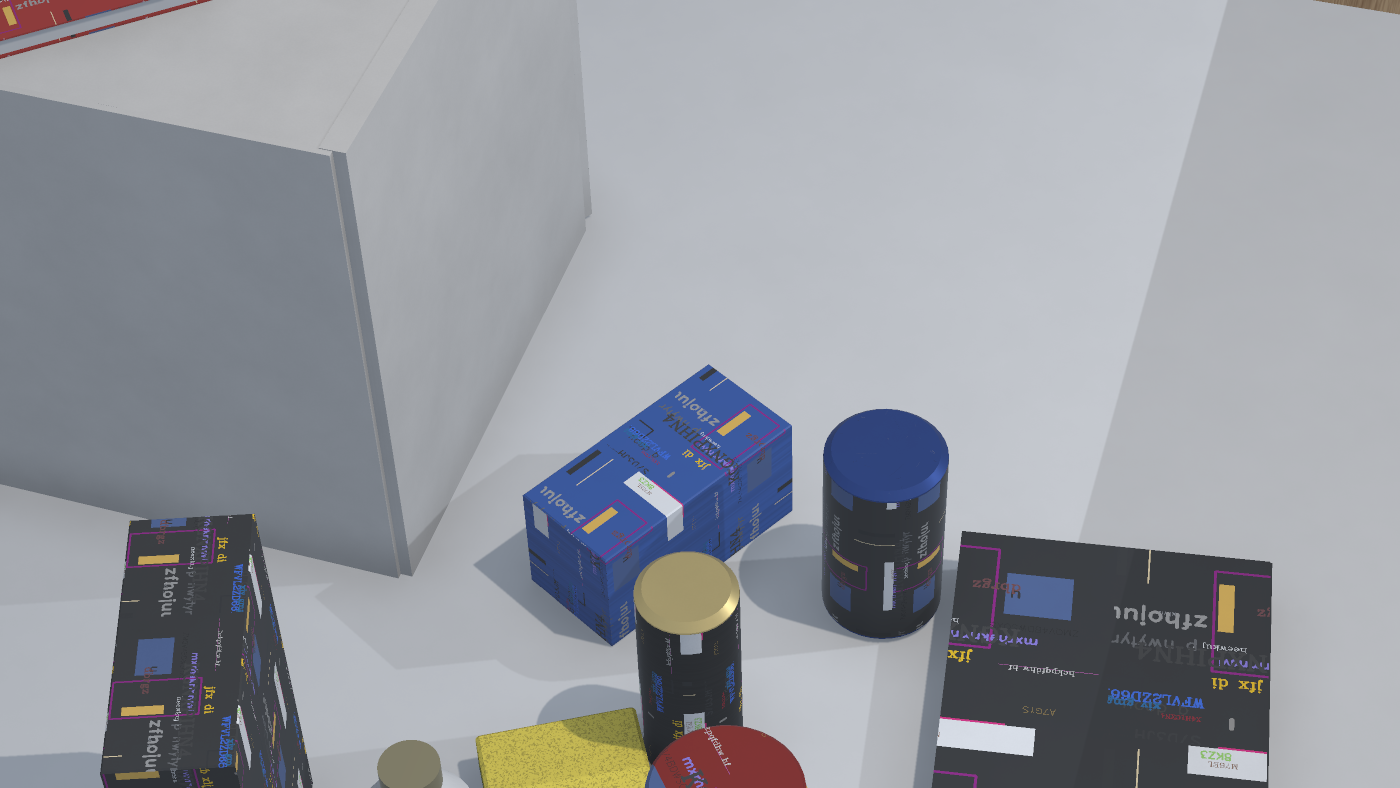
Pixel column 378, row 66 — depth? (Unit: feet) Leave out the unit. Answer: 4.5
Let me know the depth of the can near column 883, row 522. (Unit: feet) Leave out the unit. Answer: 4.7
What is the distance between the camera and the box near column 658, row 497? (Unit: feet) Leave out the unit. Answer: 4.9
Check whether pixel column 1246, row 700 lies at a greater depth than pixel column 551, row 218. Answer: no
